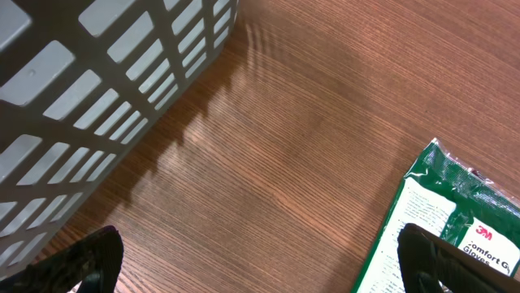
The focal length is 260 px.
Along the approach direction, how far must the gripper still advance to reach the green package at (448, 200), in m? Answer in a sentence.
Along the tool axis, the green package at (448, 200) sits beyond the tool tip by 0.137m.
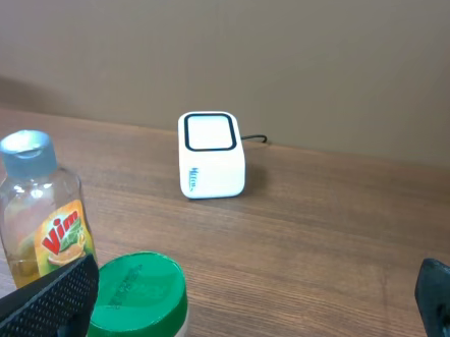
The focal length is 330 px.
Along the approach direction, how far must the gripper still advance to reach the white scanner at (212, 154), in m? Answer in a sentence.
Along the tool axis, the white scanner at (212, 154) sits beyond the tool tip by 0.335m.
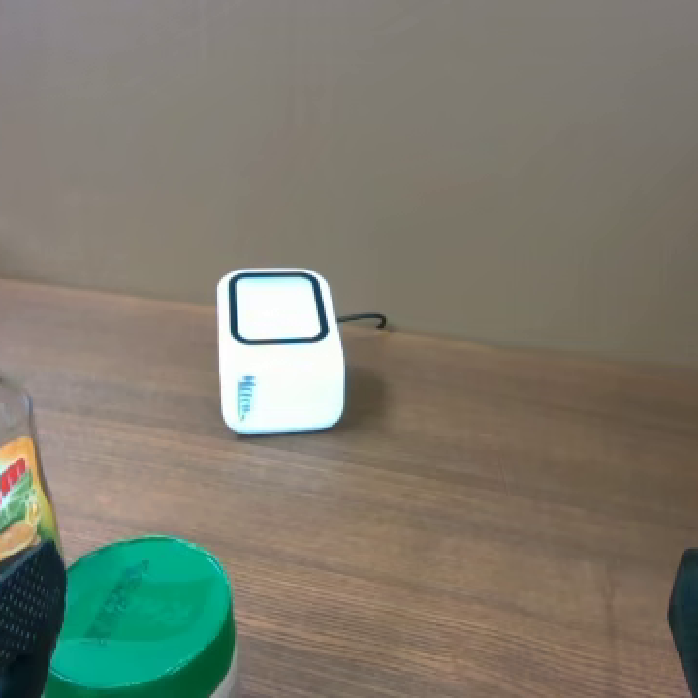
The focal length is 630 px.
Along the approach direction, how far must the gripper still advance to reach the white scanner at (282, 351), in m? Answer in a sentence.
Along the tool axis, the white scanner at (282, 351) sits beyond the tool tip by 0.333m.
